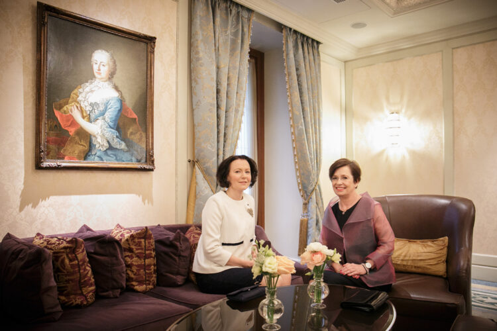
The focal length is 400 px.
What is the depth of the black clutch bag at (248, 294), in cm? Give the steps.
Opposite edges: (227, 299), (264, 288)
Physical size ≈ 19.5 cm
Size in the image = √((264 - 227)² + (299 - 288)²) = 39 px
Depth = focal length × physical size / size in the image = 400 × 19.5 / 39 = 200.0 cm
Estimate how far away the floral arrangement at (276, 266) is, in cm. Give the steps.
Opposite edges: (263, 240), (263, 285)
Physical size ≈ 19.0 cm
Size in the image = 285 - 240 = 45 px
Depth = focal length × physical size / size in the image = 400 × 19.0 / 45 = 168.9 cm
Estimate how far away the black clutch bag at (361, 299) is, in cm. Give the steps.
Opposite edges: (345, 299), (385, 302)
Physical size ≈ 20.3 cm
Size in the image = √((385 - 345)² + (302 - 299)²) = 40 px
Depth = focal length × physical size / size in the image = 400 × 20.3 / 40 = 203.0 cm
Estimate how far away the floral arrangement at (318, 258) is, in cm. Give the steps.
Opposite edges: (299, 256), (341, 256)
Physical size ≈ 19.4 cm
Size in the image = 341 - 299 = 42 px
Depth = focal length × physical size / size in the image = 400 × 19.4 / 42 = 184.8 cm
